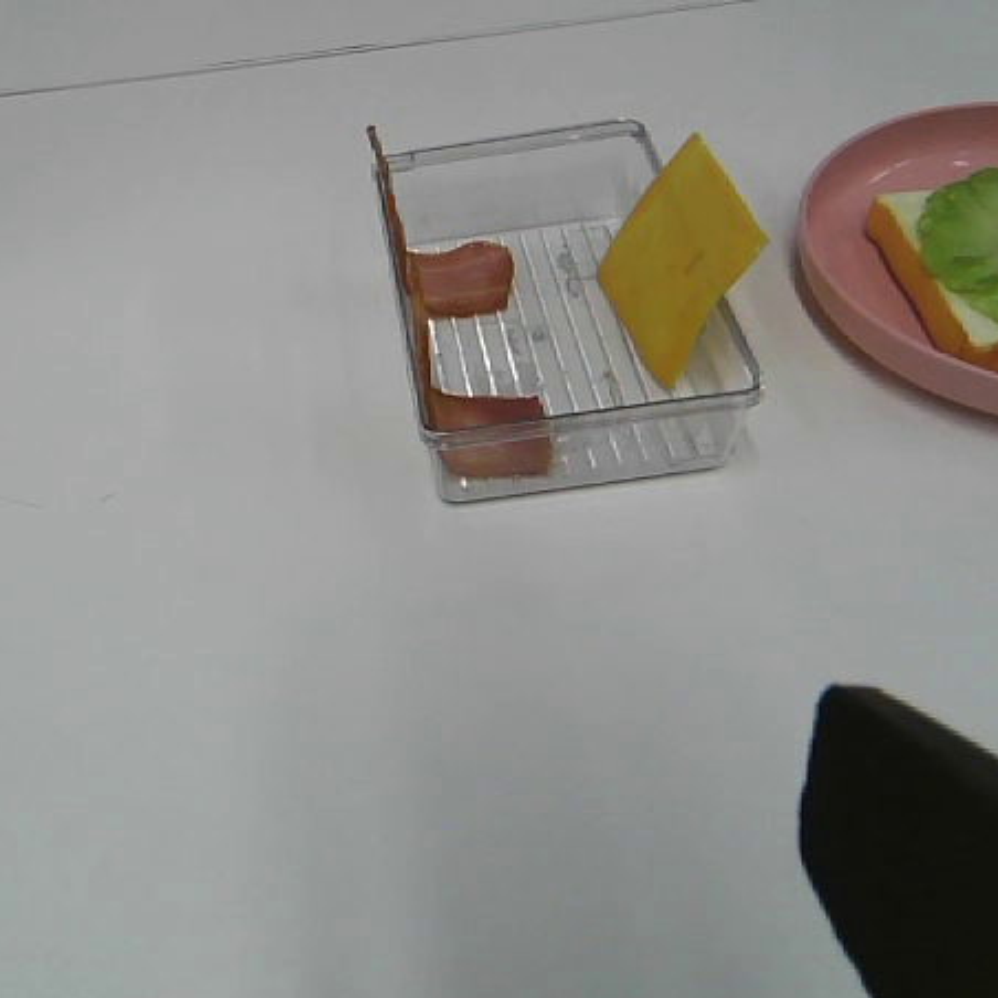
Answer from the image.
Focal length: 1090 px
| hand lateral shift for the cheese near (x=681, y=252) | Right 5.6in. |
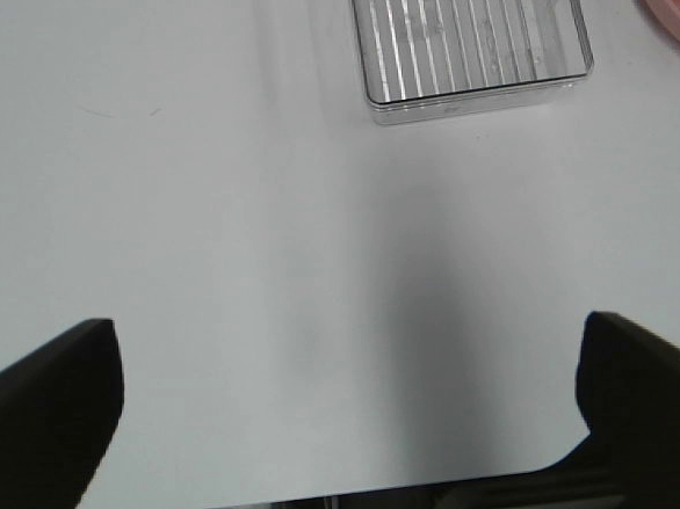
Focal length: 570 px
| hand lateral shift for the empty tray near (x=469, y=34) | Right 3.4in. |
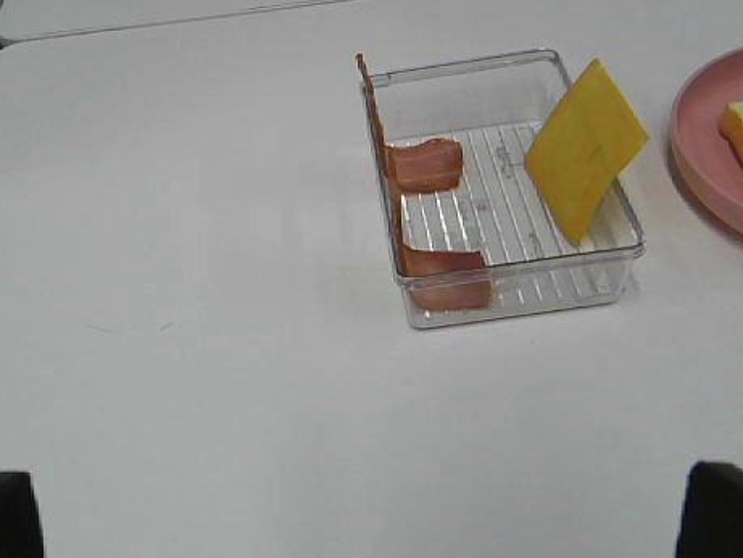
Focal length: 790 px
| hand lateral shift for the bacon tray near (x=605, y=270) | Right 5.4in. |
